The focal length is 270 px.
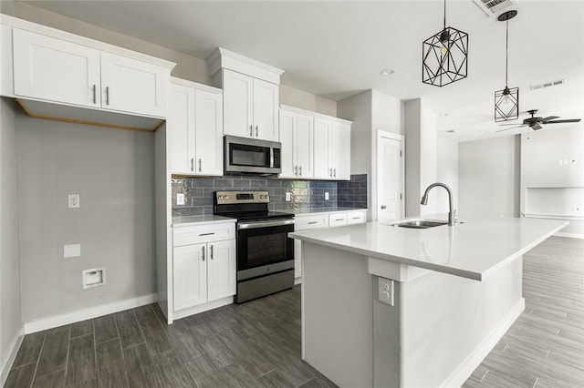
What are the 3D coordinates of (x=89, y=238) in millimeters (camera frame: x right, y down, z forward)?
(-1909, 418, 2576)

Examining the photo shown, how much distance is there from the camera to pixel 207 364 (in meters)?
1.91

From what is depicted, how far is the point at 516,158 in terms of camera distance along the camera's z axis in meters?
7.63

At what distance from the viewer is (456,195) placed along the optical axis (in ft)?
28.9

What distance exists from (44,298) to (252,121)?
8.56 feet

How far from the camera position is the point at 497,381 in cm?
175

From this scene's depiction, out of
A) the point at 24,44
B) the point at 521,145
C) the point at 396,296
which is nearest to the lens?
the point at 396,296

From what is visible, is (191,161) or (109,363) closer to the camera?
(109,363)

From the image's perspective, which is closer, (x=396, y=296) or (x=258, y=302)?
(x=396, y=296)

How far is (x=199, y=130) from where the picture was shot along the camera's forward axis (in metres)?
2.90

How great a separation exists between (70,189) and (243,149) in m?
1.68

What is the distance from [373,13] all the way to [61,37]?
8.20ft

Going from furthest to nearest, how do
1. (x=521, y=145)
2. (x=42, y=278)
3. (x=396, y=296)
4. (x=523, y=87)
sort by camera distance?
(x=521, y=145)
(x=523, y=87)
(x=42, y=278)
(x=396, y=296)

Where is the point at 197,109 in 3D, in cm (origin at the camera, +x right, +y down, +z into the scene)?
(-100, -89, 288)

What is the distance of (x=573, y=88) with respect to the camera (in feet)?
14.1

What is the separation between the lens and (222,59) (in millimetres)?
3023

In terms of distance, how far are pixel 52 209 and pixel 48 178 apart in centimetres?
27

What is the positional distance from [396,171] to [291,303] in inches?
115

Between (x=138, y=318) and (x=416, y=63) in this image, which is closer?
(x=138, y=318)

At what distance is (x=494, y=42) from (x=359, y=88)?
170cm

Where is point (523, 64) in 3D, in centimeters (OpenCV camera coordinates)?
(287, -161, 339)

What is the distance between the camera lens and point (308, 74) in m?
3.68

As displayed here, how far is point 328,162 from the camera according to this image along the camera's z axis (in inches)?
167
